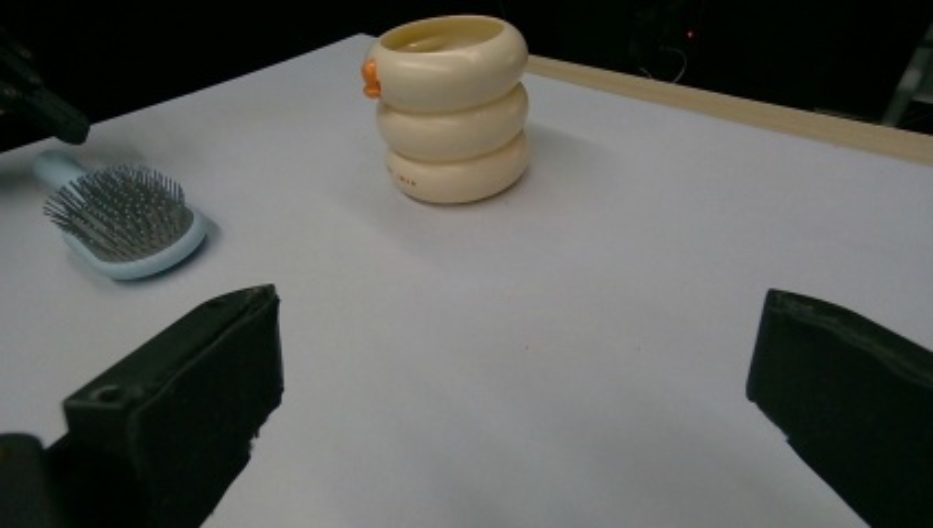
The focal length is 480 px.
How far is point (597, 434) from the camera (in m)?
0.19
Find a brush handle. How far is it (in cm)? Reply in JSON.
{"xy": [56, 170], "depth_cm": 41.6}
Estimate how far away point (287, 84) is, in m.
0.56
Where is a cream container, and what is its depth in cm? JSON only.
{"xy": [441, 71], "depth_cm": 26.7}
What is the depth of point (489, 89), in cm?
27.9
